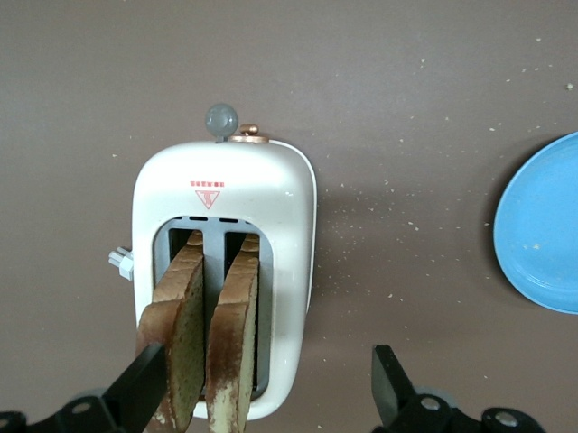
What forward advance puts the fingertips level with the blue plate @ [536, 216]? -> approximately 8.4 in
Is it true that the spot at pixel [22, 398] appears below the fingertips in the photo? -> yes
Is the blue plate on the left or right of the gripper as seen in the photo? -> right
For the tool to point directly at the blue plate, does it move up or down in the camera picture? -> up
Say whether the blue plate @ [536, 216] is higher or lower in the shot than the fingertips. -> higher
